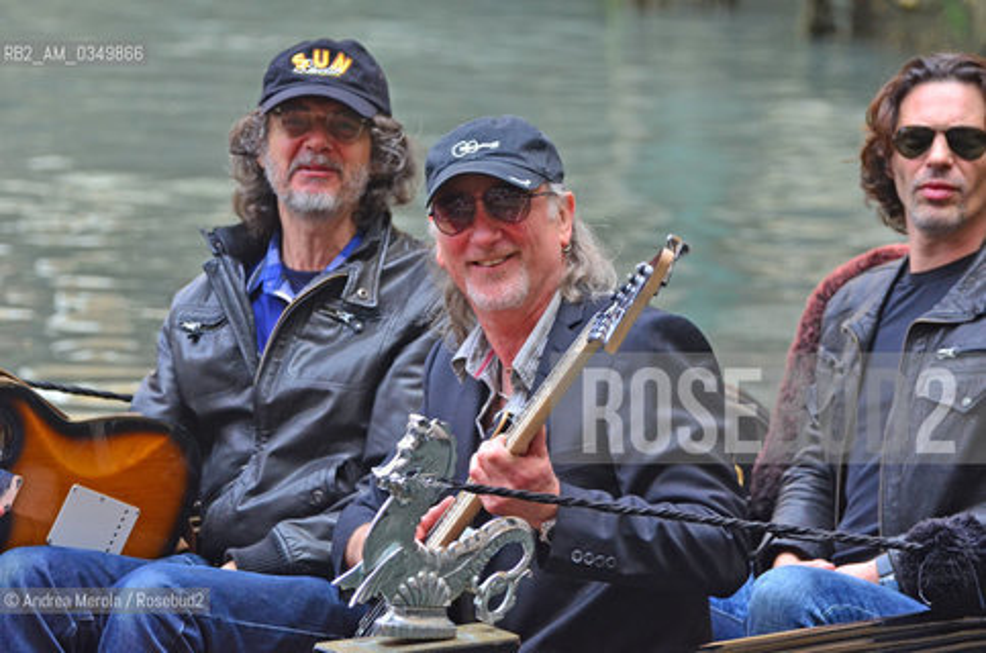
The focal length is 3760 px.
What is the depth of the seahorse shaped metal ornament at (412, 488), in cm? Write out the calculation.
Edges: (437, 419), (362, 634)
True span ≈ 34.1 cm
Apparent span = √((437 − 362)² + (634 − 419)²) = 228 px
Depth = focal length × true span / apparent span = 3760 × 34.1 / 228 = 562.4 cm
